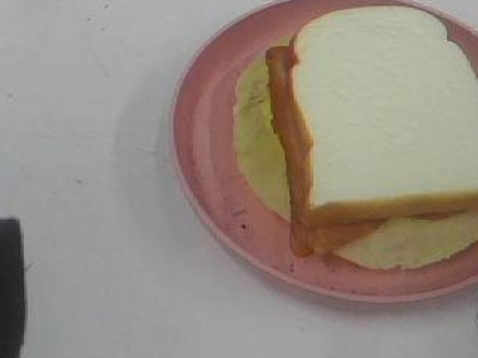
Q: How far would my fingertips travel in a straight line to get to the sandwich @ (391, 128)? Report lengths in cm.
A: 26.8 centimeters.
